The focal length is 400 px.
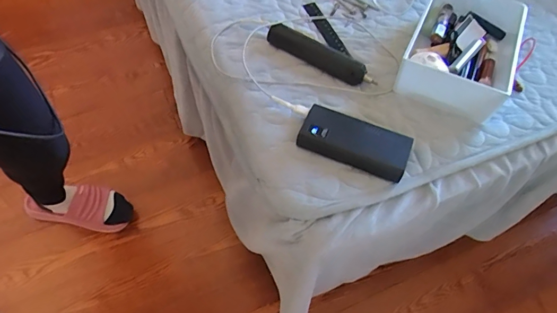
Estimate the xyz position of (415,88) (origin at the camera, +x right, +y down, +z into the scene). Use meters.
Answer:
(0.200, -0.100, 0.582)

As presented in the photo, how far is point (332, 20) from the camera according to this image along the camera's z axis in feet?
2.195

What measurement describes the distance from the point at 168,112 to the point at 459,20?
76.4 cm

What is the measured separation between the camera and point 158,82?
1.150 meters

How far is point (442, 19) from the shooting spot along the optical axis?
63.9cm

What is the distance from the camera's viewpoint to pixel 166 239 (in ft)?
3.093

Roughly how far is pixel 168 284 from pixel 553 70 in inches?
33.42

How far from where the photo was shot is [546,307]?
895mm

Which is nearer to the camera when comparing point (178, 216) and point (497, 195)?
point (497, 195)

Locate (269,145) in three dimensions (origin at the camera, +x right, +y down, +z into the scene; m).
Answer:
(-0.012, -0.015, 0.538)

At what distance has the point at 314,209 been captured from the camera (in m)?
0.486

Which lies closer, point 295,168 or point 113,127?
point 295,168

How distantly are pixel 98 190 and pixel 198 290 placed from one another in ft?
1.068

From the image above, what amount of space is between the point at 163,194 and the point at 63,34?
0.740m

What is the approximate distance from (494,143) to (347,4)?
1.122ft

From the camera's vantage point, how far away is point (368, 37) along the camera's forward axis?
0.654 metres

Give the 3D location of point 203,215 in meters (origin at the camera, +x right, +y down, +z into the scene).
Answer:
(-0.181, 0.144, 0.966)

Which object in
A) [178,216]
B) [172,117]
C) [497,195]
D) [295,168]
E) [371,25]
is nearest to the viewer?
[295,168]

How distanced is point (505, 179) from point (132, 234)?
76.0 centimetres

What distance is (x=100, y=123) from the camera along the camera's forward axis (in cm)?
105.8

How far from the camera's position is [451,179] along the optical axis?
527 mm

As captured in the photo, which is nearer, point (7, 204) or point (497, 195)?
point (497, 195)

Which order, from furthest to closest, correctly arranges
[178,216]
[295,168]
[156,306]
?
1. [178,216]
2. [156,306]
3. [295,168]
